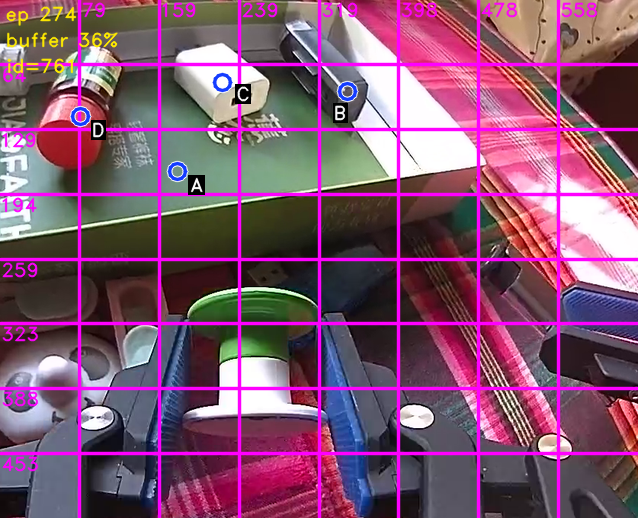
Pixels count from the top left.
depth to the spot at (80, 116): 159 millimetres
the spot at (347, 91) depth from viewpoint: 227 millimetres
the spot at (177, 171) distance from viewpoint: 194 millimetres
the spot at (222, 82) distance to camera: 207 millimetres
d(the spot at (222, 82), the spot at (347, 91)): 63 millimetres
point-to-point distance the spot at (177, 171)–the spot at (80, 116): 50 millimetres
